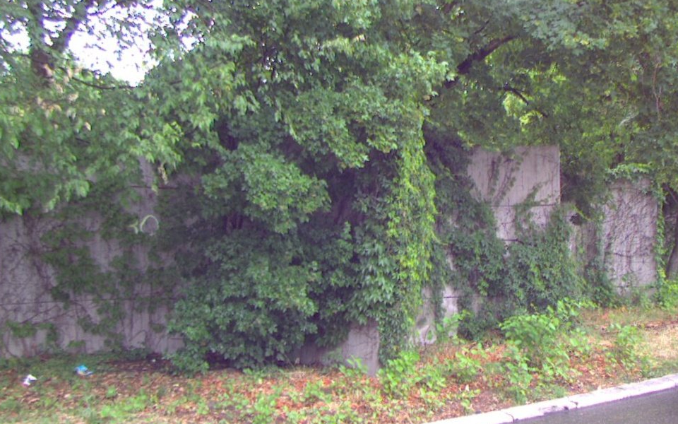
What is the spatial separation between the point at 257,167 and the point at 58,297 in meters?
3.96

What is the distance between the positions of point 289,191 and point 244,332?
231cm

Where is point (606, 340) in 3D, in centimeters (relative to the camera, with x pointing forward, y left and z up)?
(1071, -414, -192)

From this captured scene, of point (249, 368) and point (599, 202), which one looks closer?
point (249, 368)

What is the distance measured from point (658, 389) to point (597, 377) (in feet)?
2.32

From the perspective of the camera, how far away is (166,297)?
9.81m

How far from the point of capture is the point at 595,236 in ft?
50.8

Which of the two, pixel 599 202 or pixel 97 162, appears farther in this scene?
pixel 599 202

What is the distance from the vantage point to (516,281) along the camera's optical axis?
11.4 meters

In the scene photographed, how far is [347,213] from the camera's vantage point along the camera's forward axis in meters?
8.88

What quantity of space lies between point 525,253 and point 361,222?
4.28 metres

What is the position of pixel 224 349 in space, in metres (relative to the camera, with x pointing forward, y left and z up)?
(7.98, 1.30, -1.52)

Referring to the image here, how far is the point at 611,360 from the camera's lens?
934 centimetres

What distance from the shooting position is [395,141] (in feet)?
25.4

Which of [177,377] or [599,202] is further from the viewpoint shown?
[599,202]

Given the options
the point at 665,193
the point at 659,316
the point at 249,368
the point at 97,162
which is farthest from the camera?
the point at 665,193

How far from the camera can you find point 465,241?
11.4 meters

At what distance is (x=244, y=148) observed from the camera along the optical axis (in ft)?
22.8

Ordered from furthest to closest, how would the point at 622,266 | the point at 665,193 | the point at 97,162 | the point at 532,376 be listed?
the point at 665,193 → the point at 622,266 → the point at 532,376 → the point at 97,162

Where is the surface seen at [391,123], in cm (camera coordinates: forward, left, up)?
(729, -54, 87)

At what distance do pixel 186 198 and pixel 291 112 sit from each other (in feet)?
7.23

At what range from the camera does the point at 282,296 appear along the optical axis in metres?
7.54

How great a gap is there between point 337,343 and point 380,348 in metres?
0.96
